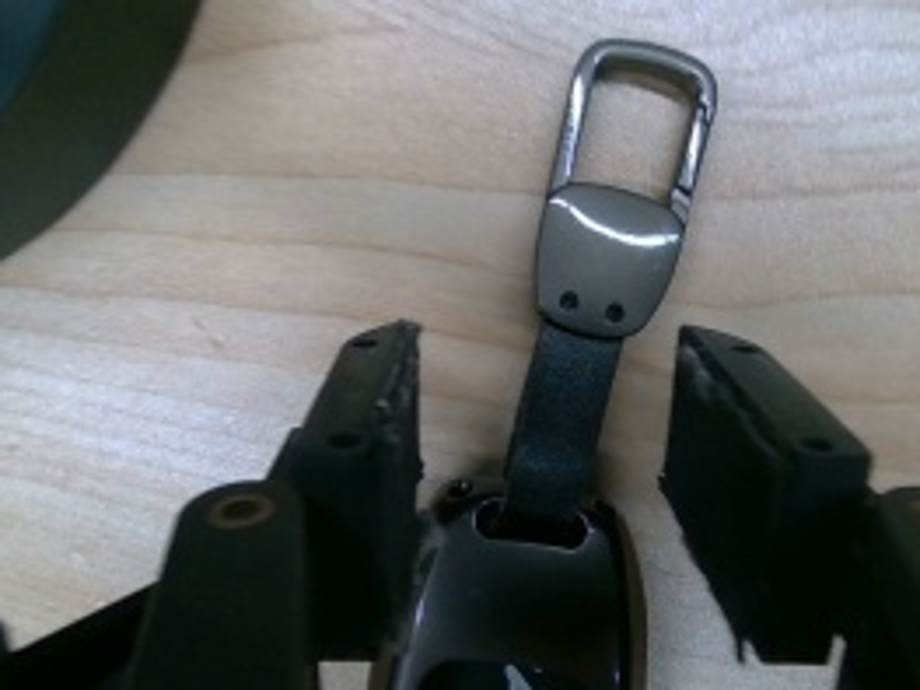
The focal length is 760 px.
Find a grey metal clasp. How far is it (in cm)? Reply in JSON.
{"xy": [606, 232], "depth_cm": 9.3}
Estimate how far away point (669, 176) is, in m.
0.117
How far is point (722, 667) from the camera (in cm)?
12.6
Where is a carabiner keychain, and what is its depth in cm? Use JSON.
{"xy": [508, 677], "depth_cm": 8.8}
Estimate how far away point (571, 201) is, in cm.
9.3
